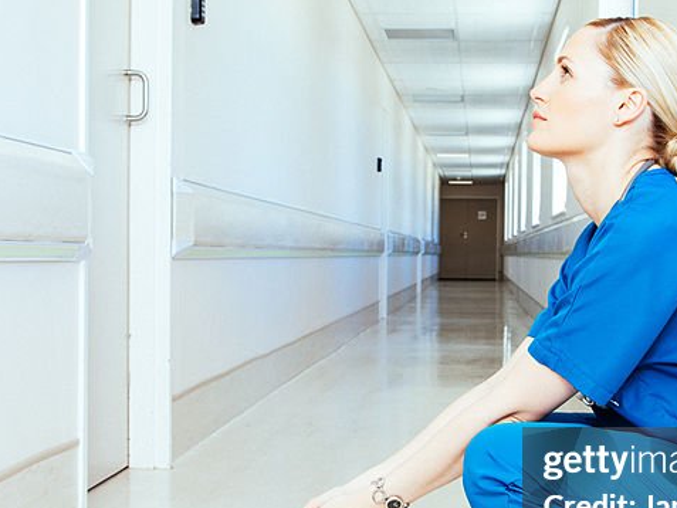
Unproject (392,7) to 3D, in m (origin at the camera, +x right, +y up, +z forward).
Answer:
(0.46, 2.09, 9.90)

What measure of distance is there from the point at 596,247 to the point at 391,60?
10.9 metres

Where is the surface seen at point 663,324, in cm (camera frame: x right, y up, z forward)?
(45, -10, 158)

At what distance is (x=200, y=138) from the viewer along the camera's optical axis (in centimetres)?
444

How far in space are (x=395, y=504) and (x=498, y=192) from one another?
29.8 metres

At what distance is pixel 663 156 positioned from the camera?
1865mm

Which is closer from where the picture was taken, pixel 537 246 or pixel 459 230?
pixel 537 246

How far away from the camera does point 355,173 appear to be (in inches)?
401

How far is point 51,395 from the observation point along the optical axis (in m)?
2.92

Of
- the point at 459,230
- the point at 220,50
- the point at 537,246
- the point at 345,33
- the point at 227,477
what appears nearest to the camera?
the point at 227,477

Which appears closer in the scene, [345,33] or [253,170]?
[253,170]

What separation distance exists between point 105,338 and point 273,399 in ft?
6.77

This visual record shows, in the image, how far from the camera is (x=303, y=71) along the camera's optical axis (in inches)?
286

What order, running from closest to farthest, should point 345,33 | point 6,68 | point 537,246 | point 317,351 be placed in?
point 6,68 < point 317,351 < point 345,33 < point 537,246

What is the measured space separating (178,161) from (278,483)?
1.18 m

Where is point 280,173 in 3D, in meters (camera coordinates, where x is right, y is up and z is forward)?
(-0.32, 0.44, 6.37)

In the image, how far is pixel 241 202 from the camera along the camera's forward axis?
5072 mm

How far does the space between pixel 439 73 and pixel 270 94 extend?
7.26m

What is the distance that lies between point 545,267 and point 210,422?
6.37 metres

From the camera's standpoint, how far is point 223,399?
4833 mm

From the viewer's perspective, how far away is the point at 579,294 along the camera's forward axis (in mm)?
1634

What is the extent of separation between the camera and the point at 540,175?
12102 millimetres
